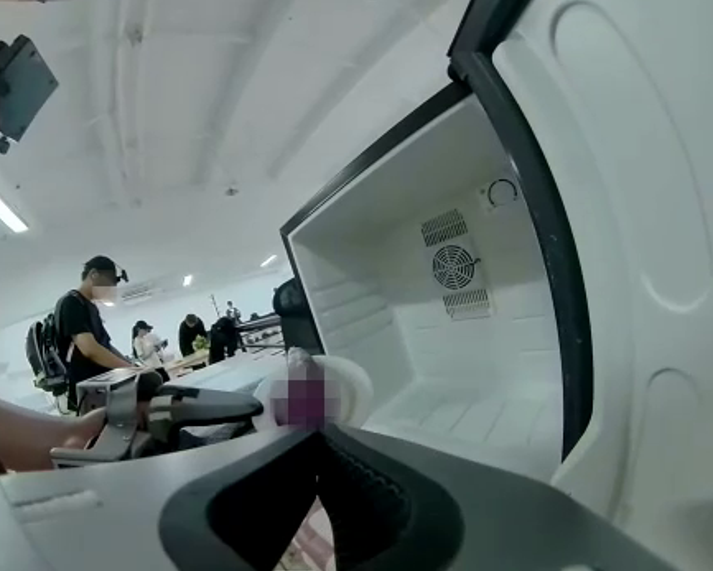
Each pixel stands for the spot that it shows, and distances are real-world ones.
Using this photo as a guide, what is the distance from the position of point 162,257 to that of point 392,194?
5.008m

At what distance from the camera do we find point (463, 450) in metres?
0.317

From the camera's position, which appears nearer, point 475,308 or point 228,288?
point 475,308

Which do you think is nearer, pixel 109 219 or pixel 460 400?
pixel 460 400

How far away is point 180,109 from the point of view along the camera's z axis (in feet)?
7.255

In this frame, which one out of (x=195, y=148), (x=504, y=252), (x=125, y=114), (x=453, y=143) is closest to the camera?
(x=453, y=143)

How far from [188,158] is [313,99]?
6.525ft

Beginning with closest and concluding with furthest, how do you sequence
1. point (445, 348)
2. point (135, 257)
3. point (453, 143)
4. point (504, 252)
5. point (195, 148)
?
point (453, 143) → point (504, 252) → point (445, 348) → point (195, 148) → point (135, 257)

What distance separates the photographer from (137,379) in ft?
0.614

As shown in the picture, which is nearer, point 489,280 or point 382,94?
point 489,280

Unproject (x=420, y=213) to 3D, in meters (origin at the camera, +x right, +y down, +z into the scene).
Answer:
(0.130, -0.145, 0.496)

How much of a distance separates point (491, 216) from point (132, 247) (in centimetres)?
522.6

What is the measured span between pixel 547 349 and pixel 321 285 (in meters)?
0.429

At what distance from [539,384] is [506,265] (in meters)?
0.220

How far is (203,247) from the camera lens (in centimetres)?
416.8

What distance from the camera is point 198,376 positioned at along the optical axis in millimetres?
1560

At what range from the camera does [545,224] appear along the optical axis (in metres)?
0.143

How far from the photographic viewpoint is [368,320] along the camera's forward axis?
55.4cm

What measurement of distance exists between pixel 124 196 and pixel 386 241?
4458 millimetres

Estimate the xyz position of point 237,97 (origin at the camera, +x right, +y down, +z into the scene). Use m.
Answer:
(-1.358, -2.346, 2.490)

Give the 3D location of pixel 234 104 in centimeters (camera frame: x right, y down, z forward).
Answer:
(-143.5, -231.9, 256.5)

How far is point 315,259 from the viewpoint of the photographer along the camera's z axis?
496 mm

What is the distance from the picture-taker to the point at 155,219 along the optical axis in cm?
355.5
